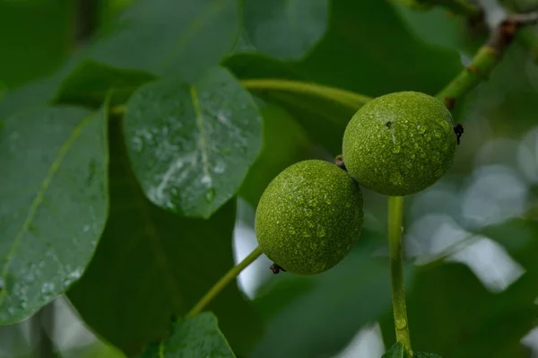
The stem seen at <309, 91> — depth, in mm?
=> Around 498 mm.
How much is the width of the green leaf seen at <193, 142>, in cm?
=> 5.4 cm or so.
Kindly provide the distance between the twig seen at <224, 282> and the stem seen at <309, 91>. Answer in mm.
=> roughly 101 mm
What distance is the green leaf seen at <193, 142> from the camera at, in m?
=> I'd estimate 0.455 m.
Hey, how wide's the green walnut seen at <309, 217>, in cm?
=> Around 4.1 cm, I'd say.
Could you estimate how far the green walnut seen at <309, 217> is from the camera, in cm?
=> 39.6 cm.
